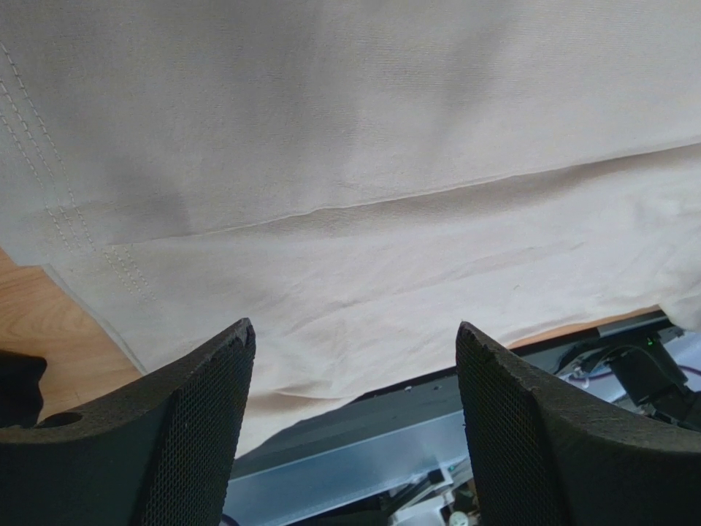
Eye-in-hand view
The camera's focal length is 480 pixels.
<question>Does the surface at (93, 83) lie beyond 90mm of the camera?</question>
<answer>yes</answer>
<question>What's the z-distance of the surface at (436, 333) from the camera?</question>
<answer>It's roughly 332mm from the lens.</answer>
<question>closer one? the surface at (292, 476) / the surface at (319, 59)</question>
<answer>That's the surface at (319, 59).</answer>
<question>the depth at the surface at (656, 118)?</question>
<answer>Estimated at 206mm.</answer>
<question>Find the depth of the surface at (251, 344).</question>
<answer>149mm from the camera.</answer>
